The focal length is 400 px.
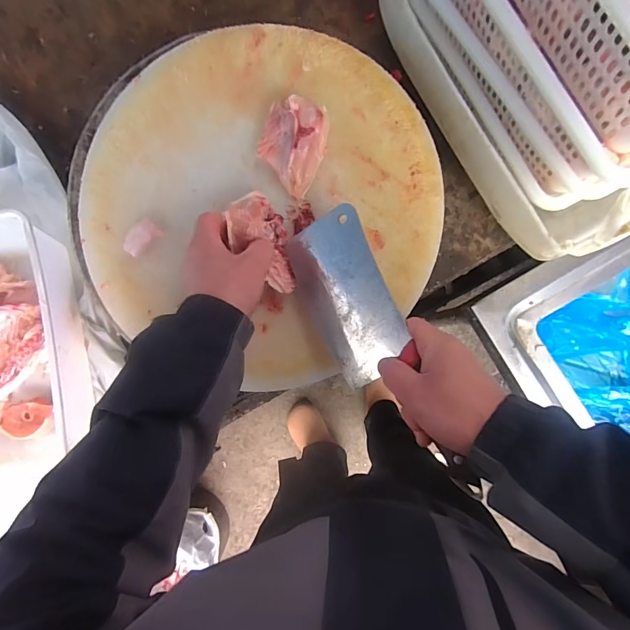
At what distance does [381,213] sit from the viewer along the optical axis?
455 millimetres

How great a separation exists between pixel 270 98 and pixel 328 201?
0.141 m

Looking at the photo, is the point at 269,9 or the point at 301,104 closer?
the point at 301,104

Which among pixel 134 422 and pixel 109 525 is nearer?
pixel 109 525

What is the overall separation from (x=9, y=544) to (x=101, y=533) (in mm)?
57

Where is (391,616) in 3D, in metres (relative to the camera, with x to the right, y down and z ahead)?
(0.043, 0.169, 0.226)

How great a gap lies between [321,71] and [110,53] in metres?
0.361

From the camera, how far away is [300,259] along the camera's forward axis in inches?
17.42

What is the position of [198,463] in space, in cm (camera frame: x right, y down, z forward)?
(-10.2, 13.0, 35.4)

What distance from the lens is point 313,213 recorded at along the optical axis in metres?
0.466

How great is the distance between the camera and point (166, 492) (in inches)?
12.01

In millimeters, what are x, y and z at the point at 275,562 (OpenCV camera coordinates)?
(-26, 167, 272)

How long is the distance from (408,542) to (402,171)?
36.3 cm

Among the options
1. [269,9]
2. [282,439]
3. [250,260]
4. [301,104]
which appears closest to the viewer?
[250,260]

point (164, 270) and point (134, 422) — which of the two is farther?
point (164, 270)

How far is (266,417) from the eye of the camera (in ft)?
4.591

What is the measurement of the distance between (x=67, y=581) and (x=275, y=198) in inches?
15.39

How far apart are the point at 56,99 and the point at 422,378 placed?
2.192ft

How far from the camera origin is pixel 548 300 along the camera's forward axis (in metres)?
0.624

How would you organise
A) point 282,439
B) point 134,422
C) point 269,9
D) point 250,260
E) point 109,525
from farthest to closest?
point 282,439, point 269,9, point 250,260, point 134,422, point 109,525

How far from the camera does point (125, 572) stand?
27.8cm

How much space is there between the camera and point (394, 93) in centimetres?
45.0

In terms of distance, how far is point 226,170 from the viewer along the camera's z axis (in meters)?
0.478
